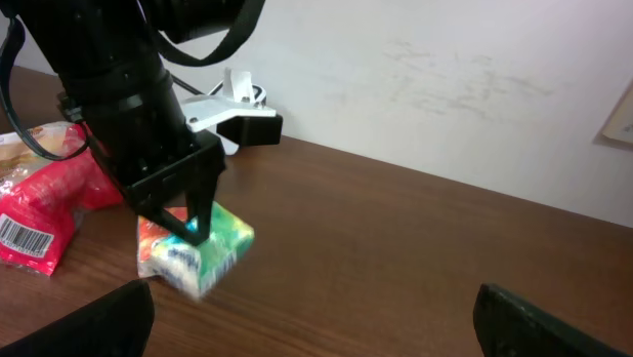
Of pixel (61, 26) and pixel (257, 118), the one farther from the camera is pixel (257, 118).
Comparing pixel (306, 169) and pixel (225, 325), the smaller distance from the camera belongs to pixel (225, 325).
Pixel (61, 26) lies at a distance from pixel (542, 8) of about 22.9 inches.
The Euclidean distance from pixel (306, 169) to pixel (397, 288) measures 10.0 inches.
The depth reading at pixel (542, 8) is 18.9 inches.
